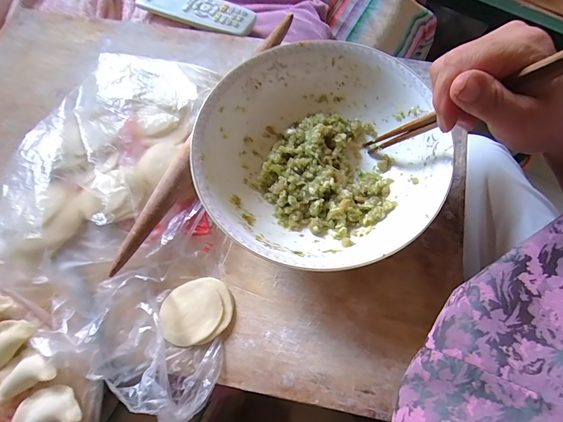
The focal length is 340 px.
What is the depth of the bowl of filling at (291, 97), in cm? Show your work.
Opposite edges: (190, 155), (454, 155)
Physical size ≈ 25.4 cm
Size in pixels = 454 - 190 = 264 px
Depth = focal length · physical size / size in pixels = 340 · 25.4 / 264 = 32.7 cm
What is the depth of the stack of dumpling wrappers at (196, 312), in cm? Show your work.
Opposite edges: (159, 311), (234, 311)
Physical size ≈ 6.7 cm
Size in pixels = 234 - 159 = 75 px
Depth = focal length · physical size / size in pixels = 340 · 6.7 / 75 = 30.4 cm
